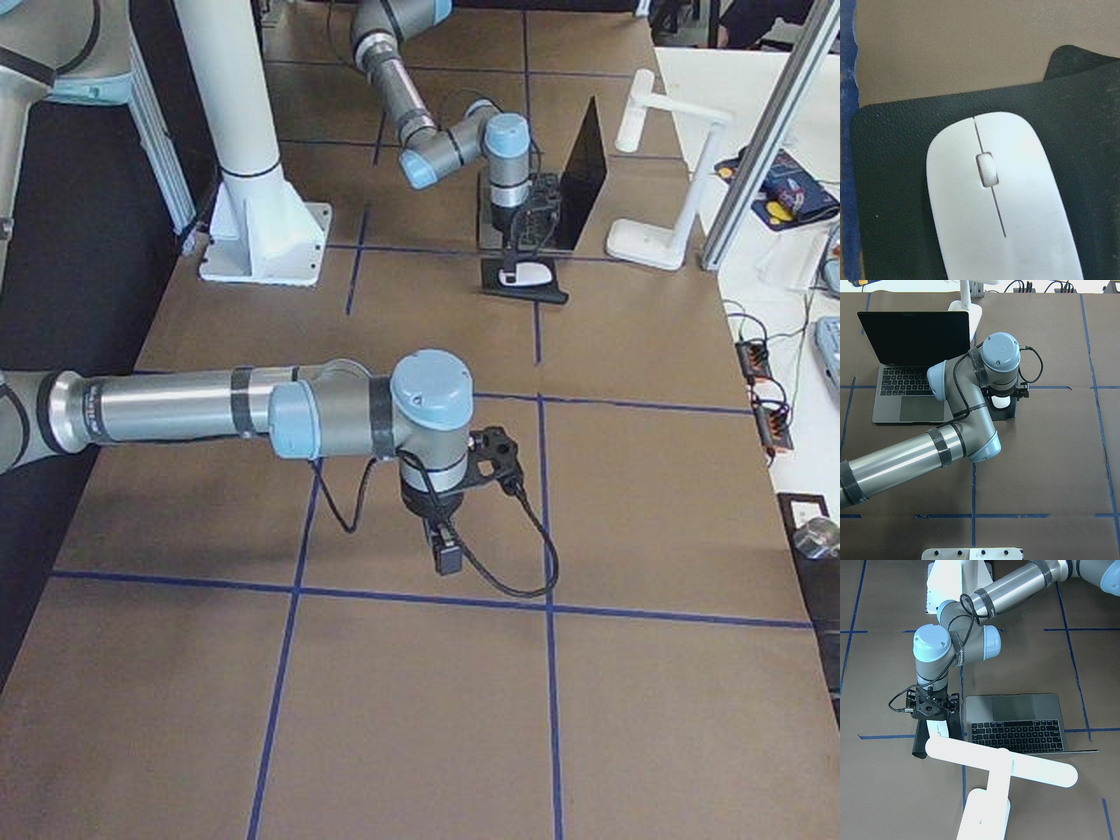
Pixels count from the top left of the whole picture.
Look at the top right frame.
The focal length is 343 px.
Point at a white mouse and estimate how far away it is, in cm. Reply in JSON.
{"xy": [999, 212], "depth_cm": 15.6}
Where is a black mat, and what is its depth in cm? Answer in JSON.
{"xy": [1094, 153], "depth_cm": 18.2}
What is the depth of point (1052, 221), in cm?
15.7
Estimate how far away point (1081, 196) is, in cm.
17.8
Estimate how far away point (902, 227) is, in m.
0.169
